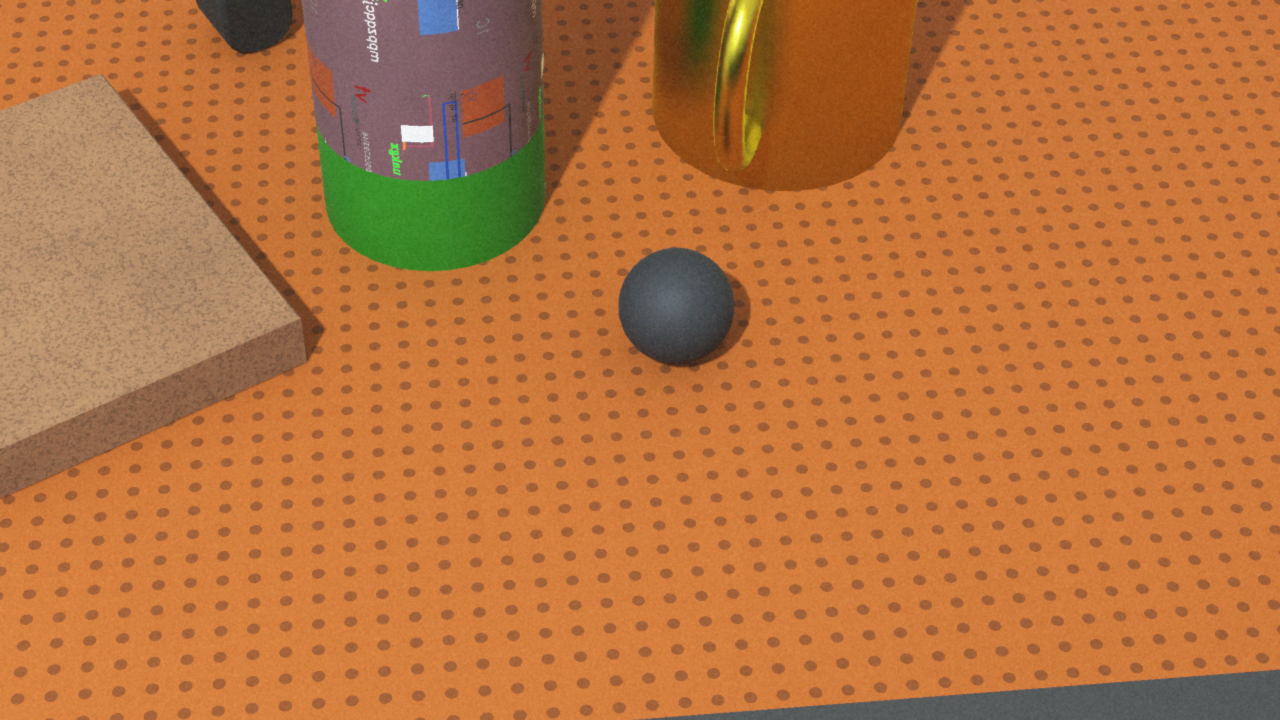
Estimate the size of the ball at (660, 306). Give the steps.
Actual span ≈ 3.6 cm
Edges: (618, 306), (734, 306)
Span in pixels = 734 - 618 = 116 px
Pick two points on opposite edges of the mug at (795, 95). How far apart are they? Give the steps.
Actual span ≈ 8.8 cm
Edges: (653, 95), (904, 95)
Span in pixels = 904 - 653 = 251 px
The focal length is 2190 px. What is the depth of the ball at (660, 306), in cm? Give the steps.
Depth = focal length × actual span / span in pixels = 2190 × 3.6 / 116 = 68.0 cm
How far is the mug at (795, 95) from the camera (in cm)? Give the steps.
Depth = focal length × actual span / span in pixels = 2190 × 8.8 / 251 = 76.8 cm
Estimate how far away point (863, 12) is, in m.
0.715
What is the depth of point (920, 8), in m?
0.838
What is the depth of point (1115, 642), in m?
0.628
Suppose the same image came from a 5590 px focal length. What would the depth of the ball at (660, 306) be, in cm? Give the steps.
Depth = focal length × actual span / span in pixels = 5590 × 3.6 / 116 = 173.5 cm
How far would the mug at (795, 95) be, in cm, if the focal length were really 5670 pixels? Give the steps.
Depth = focal length × actual span / span in pixels = 5670 × 8.8 / 251 = 198.8 cm
